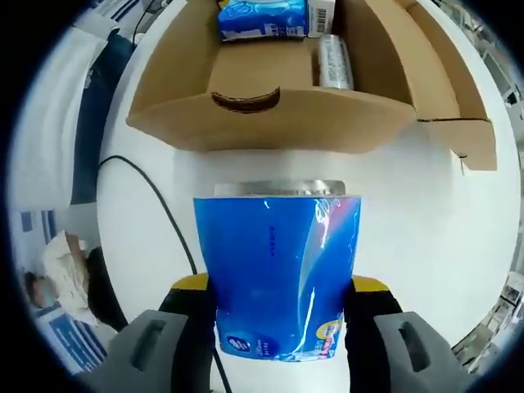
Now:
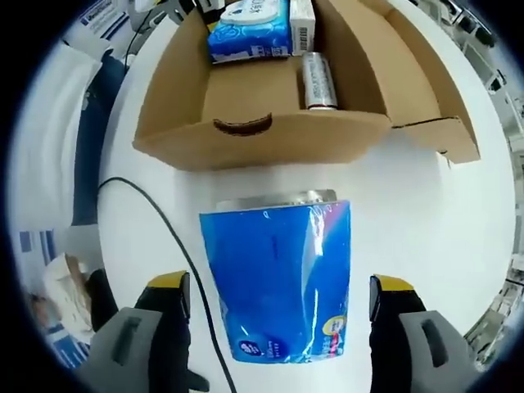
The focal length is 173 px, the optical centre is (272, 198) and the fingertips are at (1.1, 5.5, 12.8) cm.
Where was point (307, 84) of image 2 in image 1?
[322, 66]
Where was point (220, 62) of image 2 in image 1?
[230, 39]
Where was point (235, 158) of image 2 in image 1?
[236, 138]
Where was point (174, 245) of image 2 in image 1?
[170, 228]
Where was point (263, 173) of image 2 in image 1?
[267, 158]
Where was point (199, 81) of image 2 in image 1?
[206, 57]
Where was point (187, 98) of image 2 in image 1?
[192, 73]
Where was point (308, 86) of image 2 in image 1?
[323, 68]
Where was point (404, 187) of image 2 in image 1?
[417, 187]
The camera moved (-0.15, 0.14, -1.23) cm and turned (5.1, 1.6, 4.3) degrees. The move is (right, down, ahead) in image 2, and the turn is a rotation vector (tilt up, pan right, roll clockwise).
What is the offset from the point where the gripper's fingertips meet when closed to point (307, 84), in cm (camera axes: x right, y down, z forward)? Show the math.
In image 1: (322, 66)
Lens distortion: too large to triangulate
Depth ≈ 13.7 cm
Right of the camera ≈ 3.3 cm
Down from the camera ≈ -10.9 cm
Offset = (right, down, depth) - fingertips = (3.3, -10.9, 13.7) - (1.1, 5.5, 12.8) = (2.2, -16.4, 0.9) cm
If I closed now, would that point be between the fingertips? no
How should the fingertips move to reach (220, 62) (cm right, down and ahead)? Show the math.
In image 1: (230, 39)
Lens distortion: too large to triangulate
Depth ≈ 16.4 cm
Right of the camera ≈ -6.7 cm
Down from the camera ≈ -17.5 cm
Offset = (right, down, depth) - fingertips = (-6.7, -17.5, 16.4) - (1.1, 5.5, 12.8) = (-7.8, -23.0, 3.6) cm
If I closed now, would that point be between the fingertips? no
